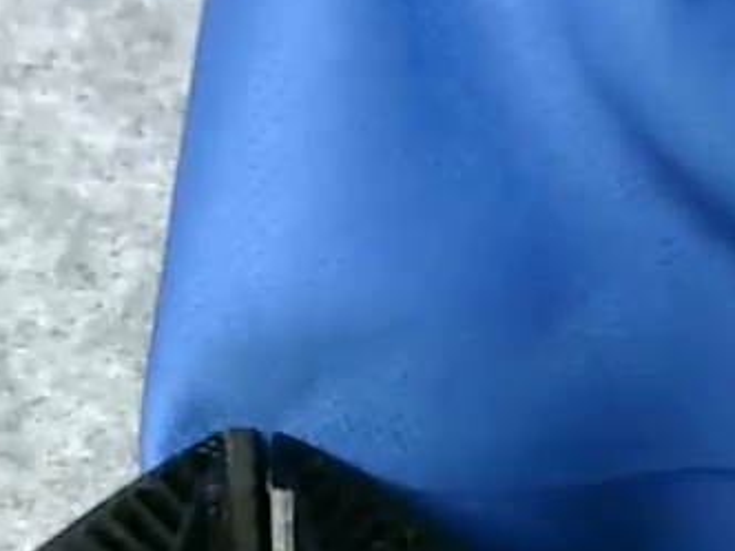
I need to know if the spot at column 521, row 381 is closer than 7cm to the camera.
No.

How far into the scene is the spot at column 58, row 251, counting from the camera (centimeters)? Just the number.
11.1

Tell me the distance between the camera and the spot at column 550, row 459. Use centimeters. Just the number.
11.8

If I drew a straight line from the spot at column 419, row 1 to the spot at column 483, row 160, how long would it be (centimeters)? Just the number.
1.8

